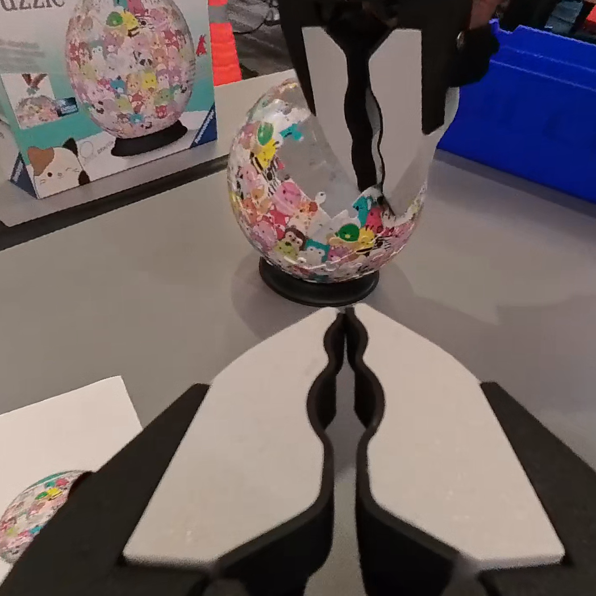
> i need the depth for point (x=342, y=495)
21.8 cm
> Quick one: depth of the blue bin at (x=579, y=130)?
44.1 cm
> Let me check the distance from the blue bin at (x=579, y=130) to point (x=490, y=235).
15.1 cm
> Point (x=490, y=235) is how far from the camera?
41.0 cm
> How far is it from point (x=218, y=138) over to point (x=235, y=57)?
159.8 cm
> Could you tell me how far apart point (x=216, y=461) and point (x=366, y=369) really are?
3.7 cm
> camera to point (x=216, y=461) distance pls
7.7 cm
